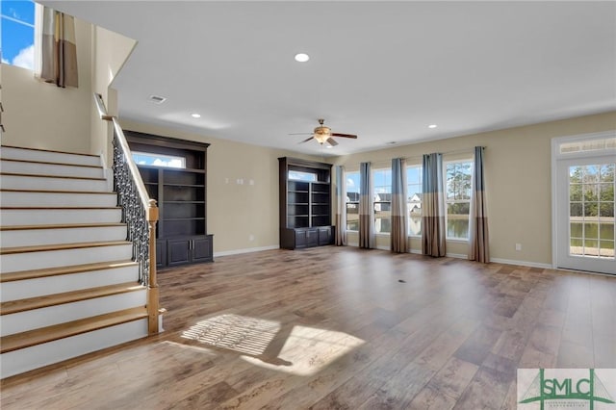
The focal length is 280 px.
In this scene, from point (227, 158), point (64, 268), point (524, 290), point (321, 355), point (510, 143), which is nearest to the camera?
point (321, 355)

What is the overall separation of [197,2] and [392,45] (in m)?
1.82

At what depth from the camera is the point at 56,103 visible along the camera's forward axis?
16.0 feet

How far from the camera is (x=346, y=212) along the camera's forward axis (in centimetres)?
874

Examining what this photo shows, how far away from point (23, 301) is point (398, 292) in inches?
153

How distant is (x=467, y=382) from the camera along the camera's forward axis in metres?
1.89

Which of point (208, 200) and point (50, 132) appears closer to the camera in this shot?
point (50, 132)

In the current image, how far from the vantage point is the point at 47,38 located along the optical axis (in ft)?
15.8

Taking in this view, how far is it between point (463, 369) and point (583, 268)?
15.7 feet

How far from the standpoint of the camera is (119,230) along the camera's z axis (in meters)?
3.19

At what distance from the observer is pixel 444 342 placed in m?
2.45

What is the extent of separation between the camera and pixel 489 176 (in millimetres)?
6047

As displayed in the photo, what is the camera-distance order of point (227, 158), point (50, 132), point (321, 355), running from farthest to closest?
point (227, 158)
point (50, 132)
point (321, 355)

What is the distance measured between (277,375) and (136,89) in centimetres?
407

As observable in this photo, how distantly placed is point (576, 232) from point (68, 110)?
931 cm

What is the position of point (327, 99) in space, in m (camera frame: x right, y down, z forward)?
(0.30, -1.58, 4.25)

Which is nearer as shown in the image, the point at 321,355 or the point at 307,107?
the point at 321,355

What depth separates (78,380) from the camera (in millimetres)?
1898

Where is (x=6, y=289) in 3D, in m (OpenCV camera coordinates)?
(-2.39, 0.67, 2.24)

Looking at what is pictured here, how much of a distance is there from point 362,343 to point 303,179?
642 cm

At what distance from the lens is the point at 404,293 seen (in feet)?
12.5

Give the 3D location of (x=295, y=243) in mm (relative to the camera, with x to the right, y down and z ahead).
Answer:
(-322, 1045, 7598)
